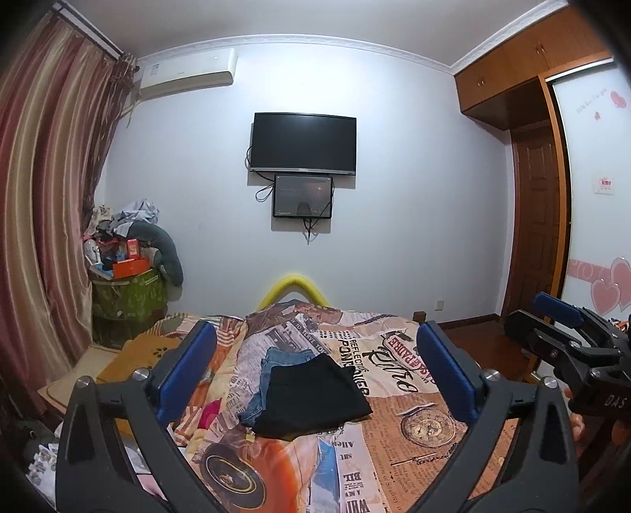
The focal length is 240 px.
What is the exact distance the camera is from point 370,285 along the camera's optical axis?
6.098ft

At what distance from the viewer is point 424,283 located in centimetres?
192.2

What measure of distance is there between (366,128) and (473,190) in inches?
45.39

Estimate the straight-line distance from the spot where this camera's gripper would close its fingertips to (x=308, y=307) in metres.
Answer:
0.926

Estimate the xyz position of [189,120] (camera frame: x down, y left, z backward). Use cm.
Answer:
(-104.6, 99.6, -148.8)

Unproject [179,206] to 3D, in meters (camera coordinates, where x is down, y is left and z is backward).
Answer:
(-0.360, 1.027, -1.584)

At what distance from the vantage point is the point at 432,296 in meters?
1.957

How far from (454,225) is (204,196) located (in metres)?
2.058

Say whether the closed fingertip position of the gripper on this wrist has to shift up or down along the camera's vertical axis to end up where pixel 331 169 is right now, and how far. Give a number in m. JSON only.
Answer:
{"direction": "up", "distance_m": 0.625}

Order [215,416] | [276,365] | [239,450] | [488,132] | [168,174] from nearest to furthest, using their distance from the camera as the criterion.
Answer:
1. [239,450]
2. [215,416]
3. [276,365]
4. [168,174]
5. [488,132]

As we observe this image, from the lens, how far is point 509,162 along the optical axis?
5.999 feet

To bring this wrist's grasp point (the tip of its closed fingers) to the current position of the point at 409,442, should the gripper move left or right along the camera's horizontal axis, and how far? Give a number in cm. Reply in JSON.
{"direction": "right", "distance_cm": 19.3}

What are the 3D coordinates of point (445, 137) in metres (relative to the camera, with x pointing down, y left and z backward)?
(-1.039, -1.146, -1.749)

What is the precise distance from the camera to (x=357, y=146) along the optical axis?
1679 millimetres

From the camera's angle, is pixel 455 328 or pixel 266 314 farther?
pixel 455 328

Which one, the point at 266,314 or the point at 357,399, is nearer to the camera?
the point at 357,399

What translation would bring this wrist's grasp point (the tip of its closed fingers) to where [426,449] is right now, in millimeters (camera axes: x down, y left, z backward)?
(364, -223, -205)

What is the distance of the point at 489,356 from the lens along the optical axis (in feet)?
4.805

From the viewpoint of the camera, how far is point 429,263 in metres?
1.898

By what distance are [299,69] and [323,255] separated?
4.979 feet

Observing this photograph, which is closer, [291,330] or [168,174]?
[291,330]

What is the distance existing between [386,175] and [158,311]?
199.3 centimetres

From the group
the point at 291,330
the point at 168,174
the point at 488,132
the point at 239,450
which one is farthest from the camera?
the point at 488,132

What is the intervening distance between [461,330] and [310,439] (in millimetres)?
2125

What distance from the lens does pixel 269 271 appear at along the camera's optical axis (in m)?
1.744

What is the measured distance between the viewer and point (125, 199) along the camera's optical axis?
1.500 m

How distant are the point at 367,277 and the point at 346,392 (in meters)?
1.371
